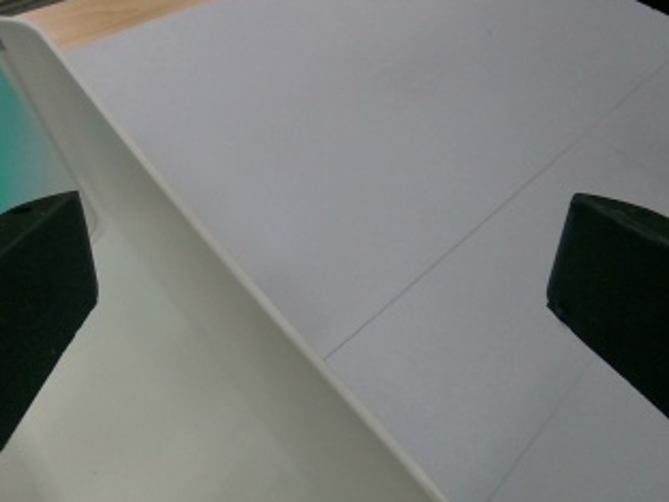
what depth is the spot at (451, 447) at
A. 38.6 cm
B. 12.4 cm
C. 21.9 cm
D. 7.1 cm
C
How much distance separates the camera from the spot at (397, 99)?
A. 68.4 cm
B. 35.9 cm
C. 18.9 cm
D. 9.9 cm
B
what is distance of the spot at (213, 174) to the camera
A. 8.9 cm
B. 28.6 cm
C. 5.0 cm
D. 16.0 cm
B
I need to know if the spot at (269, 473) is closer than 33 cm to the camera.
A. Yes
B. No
A
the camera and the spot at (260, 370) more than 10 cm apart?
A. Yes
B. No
A
